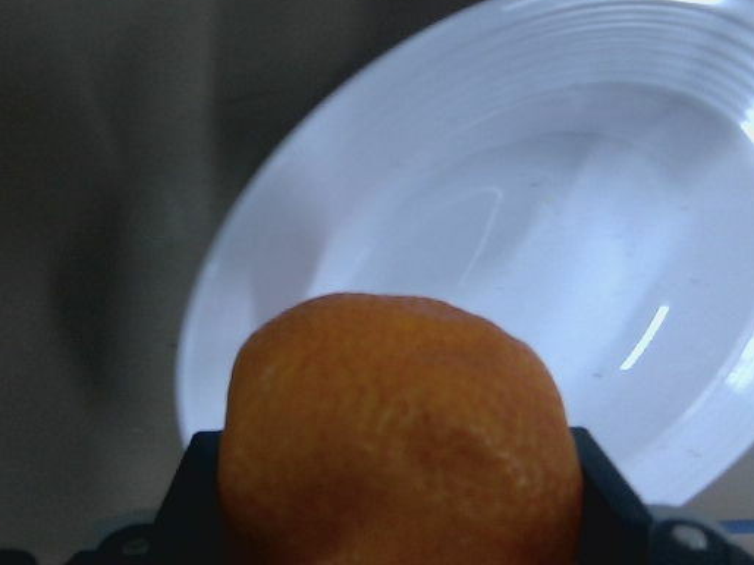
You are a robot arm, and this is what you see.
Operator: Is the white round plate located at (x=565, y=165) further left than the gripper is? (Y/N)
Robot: N
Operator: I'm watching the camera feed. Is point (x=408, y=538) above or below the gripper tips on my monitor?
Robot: Below
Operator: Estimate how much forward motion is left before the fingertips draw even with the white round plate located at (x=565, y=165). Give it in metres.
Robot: Roughly 0.059 metres
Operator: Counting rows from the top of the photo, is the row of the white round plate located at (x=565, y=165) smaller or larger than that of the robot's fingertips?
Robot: Smaller
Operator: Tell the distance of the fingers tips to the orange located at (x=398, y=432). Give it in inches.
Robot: Roughly 2.1 inches
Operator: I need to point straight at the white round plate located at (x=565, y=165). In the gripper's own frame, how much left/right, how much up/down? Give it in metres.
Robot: Right by 0.061 metres; up by 0.067 metres
